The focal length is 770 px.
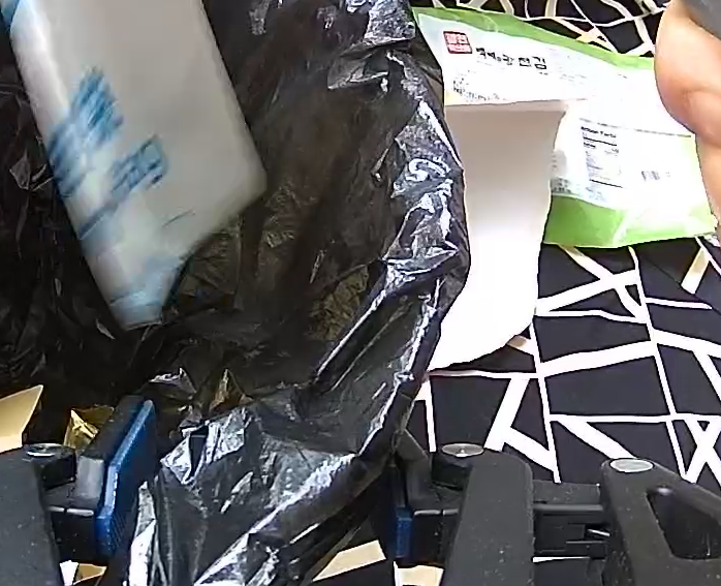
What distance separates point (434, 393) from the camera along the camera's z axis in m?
0.389

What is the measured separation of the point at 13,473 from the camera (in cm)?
9.1

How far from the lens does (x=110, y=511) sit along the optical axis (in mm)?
102

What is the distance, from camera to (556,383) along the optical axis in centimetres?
40.5

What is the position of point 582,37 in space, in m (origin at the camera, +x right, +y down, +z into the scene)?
(0.198, -0.217, 0.629)

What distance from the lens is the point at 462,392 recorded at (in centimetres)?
39.2

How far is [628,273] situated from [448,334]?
0.138m

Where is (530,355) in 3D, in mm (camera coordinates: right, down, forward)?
(93, 34, 413)

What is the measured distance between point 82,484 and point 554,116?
40.4 cm

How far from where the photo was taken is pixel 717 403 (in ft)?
1.368

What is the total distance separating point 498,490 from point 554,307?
1.163 feet

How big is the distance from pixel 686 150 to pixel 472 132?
17.1 centimetres

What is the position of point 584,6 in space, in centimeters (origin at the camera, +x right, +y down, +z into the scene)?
(21.5, -26.0, 66.4)

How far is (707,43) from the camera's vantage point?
97 mm

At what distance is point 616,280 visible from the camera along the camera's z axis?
0.458m

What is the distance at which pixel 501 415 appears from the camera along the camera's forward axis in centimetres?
38.7
